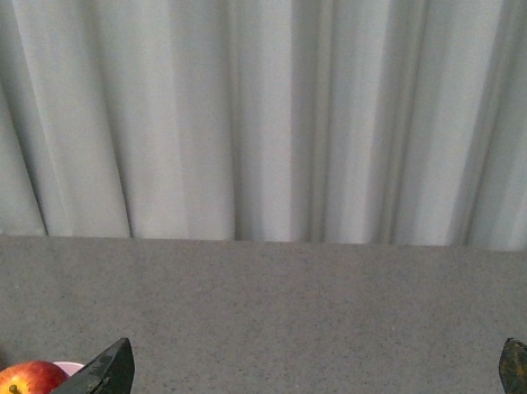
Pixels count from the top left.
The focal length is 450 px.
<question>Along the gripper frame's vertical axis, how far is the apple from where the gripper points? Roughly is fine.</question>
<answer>Down 200 mm</answer>
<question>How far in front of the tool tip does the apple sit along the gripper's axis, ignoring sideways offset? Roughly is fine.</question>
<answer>Roughly 174 mm</answer>
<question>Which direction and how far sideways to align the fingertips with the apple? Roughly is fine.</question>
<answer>Left 206 mm</answer>
